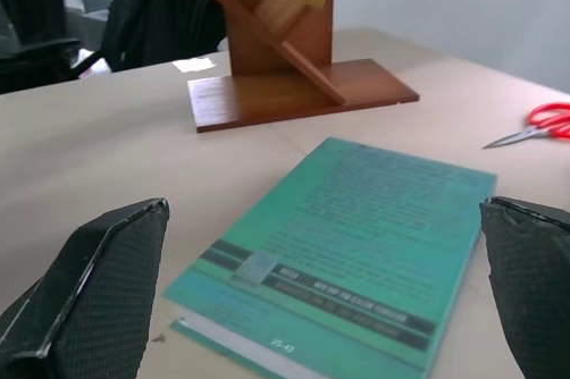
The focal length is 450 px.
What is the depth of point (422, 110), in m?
0.51
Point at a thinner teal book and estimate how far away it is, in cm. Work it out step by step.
Position in the image: (328, 287)
Endpoints: (226, 234), (449, 310)
Apparent span = √((449 - 226)² + (310 - 234)²) = 236 px
Actual span ≈ 14.9 cm
Depth = focal length × actual span / apparent span = 450 × 14.9 / 236 = 28.4 cm
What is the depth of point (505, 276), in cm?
8.8
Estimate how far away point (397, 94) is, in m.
0.54
